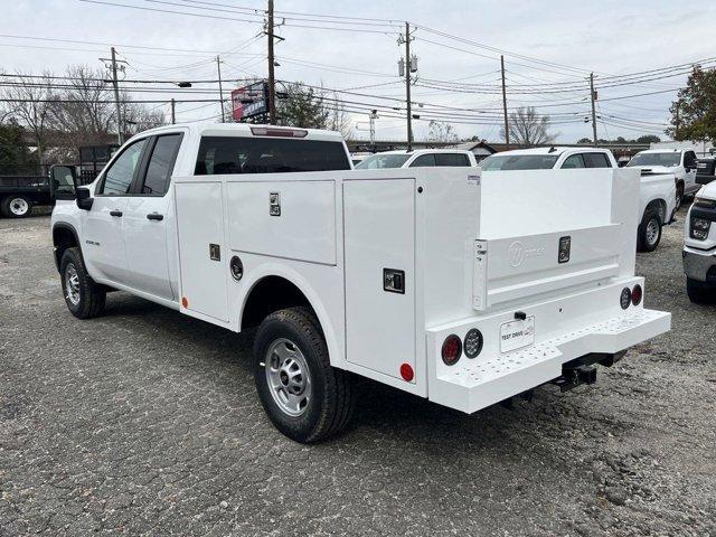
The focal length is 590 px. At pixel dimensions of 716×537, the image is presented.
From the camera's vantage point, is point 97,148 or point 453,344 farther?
point 97,148

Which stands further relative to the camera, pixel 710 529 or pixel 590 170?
pixel 590 170

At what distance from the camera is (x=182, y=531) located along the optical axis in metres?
2.89

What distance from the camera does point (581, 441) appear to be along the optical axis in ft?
12.2

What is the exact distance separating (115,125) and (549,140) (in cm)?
5432

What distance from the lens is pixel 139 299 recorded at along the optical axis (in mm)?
8070

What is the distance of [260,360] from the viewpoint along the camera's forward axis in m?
3.92

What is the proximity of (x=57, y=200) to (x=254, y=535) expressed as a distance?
5686 mm

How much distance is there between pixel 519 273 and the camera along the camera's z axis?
10.4 feet

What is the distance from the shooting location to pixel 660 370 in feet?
16.3

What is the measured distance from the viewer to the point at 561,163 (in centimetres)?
1061

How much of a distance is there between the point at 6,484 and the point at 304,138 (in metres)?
3.53

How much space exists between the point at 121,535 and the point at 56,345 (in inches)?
147

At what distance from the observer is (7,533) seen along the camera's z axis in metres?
2.93

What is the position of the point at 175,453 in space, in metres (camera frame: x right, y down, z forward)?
(-1.13, 1.15, 3.68)

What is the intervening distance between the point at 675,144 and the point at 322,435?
161 feet

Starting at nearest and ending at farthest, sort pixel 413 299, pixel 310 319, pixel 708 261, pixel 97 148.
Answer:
1. pixel 413 299
2. pixel 310 319
3. pixel 708 261
4. pixel 97 148

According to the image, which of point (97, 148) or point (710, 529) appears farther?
point (97, 148)

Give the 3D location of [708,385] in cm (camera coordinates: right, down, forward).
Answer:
(273, 91, 462)

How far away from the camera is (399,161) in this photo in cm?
1326

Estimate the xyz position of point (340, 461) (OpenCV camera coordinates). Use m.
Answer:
(-0.10, 1.14, 3.52)

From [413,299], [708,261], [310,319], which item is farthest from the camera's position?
[708,261]

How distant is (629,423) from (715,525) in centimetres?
113
